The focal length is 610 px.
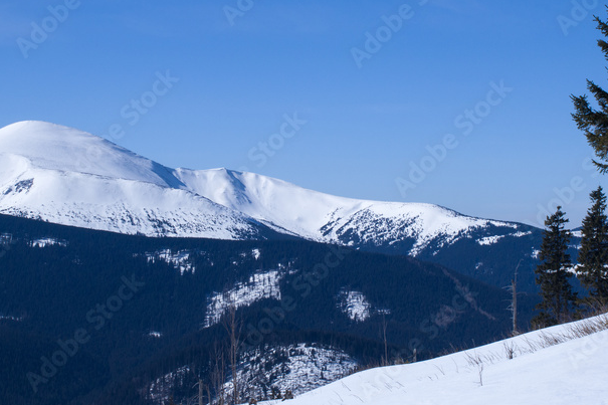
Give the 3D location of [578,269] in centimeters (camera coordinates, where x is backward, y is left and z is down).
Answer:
(-3579, -1644, 404)

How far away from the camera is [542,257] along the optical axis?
3806cm

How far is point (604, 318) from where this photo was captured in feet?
36.0

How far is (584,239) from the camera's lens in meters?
36.0

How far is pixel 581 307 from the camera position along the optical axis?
37.6 metres

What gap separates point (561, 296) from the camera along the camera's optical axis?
36.4 metres

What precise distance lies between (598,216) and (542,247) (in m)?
3.89

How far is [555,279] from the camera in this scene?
36706 mm

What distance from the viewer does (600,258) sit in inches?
1379

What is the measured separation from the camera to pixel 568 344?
8.04 metres

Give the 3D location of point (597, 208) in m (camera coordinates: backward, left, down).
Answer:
(-36.15, -17.90, 0.37)

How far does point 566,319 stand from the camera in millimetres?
23809

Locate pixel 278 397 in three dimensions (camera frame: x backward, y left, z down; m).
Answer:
(-13.25, 0.53, 4.14)
